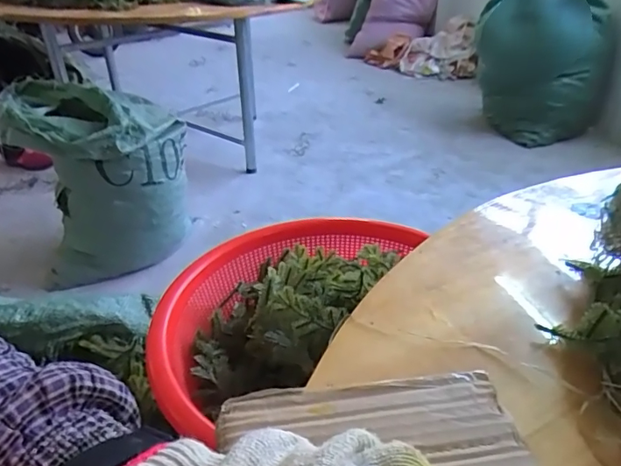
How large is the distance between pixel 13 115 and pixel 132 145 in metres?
0.281

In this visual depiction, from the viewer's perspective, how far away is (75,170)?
138.6 cm

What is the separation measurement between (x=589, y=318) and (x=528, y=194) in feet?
0.802

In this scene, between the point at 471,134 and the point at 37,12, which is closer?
the point at 37,12

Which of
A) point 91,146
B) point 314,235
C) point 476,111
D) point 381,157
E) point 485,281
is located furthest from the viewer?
point 476,111

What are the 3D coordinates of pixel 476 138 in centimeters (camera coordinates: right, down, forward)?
(81.9, -46.5, 242.8)

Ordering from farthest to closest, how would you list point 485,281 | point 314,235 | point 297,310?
point 314,235 → point 297,310 → point 485,281

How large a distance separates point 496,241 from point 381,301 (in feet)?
0.496

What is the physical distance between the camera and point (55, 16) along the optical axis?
153.4cm

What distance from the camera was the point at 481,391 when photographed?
316 millimetres

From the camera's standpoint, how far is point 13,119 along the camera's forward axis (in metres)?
1.289

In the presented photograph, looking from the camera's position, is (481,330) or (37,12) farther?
(37,12)

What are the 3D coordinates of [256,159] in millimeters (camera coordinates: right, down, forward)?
(-244, -332, 2286)

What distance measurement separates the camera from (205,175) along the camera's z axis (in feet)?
7.177

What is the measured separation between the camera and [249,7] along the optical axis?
155.1 cm

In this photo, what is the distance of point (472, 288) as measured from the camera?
408 mm

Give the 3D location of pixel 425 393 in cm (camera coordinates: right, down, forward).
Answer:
(7.3, 10.2, 31.5)

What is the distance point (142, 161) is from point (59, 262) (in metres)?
0.434

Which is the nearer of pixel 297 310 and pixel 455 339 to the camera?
pixel 455 339

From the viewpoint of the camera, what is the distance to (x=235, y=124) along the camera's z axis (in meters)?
2.591

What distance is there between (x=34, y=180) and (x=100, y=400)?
6.724 ft

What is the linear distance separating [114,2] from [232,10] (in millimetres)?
340

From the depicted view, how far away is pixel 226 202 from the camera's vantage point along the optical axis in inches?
83.24
